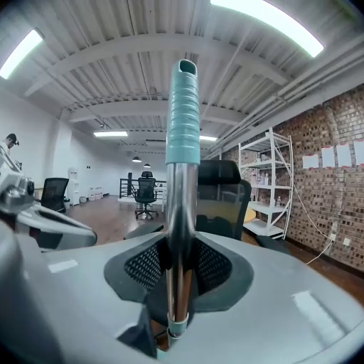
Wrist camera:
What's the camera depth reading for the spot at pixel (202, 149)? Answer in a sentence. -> I'd estimate 5.35 m.
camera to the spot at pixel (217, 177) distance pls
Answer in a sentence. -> I'd say 0.70 m.
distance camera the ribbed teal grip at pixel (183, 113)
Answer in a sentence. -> I'd say 0.07 m.
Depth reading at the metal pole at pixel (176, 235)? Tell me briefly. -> 0.07 m or so.
